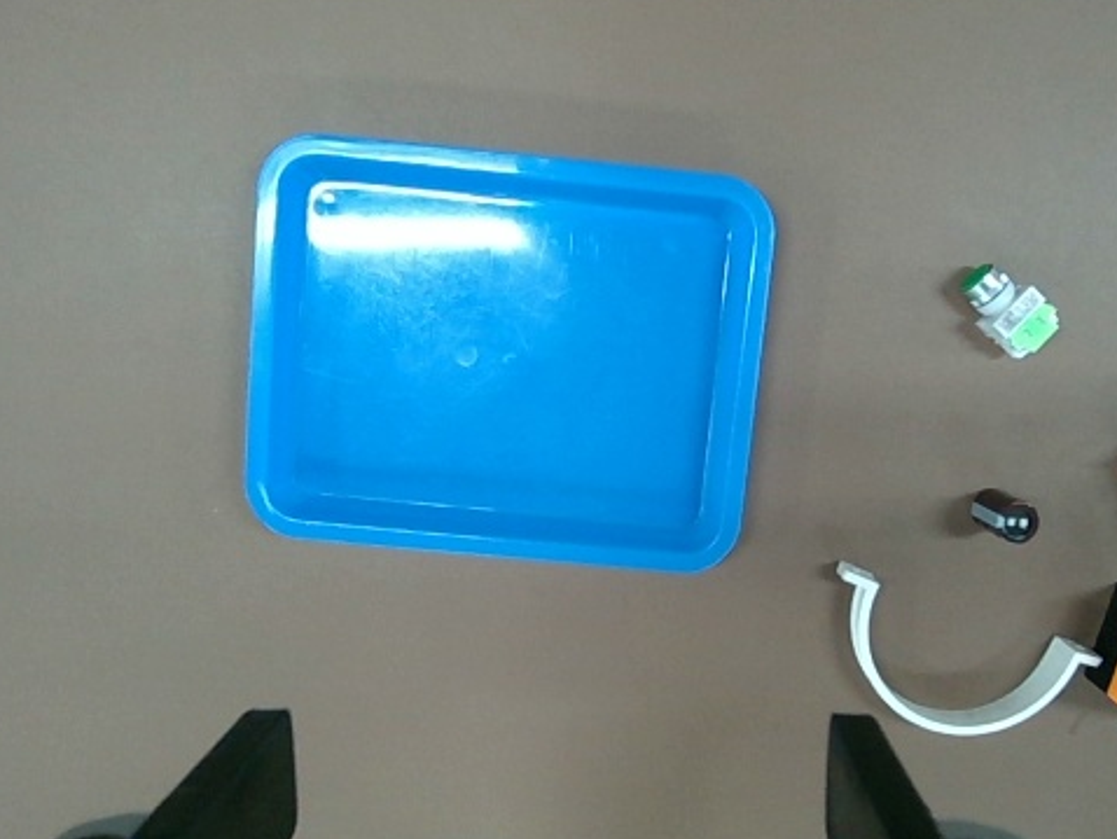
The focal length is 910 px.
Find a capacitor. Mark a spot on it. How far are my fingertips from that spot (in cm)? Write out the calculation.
Where the fingertips would meet: at (560, 766), depth: about 16.4 cm
Capacitor: at (1006, 515), depth: about 59.9 cm
Ahead = object depth - fingertip depth = 59.9 - 16.4 = 43.5 cm
Right of the fingertips: about 26.8 cm
Down from the fingertips: about -0.1 cm
Straight-line distance = sqrt(ahead^2 + right^2 + down^2) = sqrt(43.5^2 + 26.8^2 + (-0.1)^2) = 51.1 cm
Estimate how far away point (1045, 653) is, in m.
0.661
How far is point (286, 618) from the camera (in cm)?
64.2
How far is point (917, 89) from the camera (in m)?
0.603
